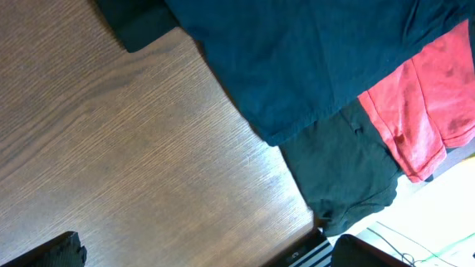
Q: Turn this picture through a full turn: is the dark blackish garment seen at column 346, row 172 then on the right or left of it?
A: right
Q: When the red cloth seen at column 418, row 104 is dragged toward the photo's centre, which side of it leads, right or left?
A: left
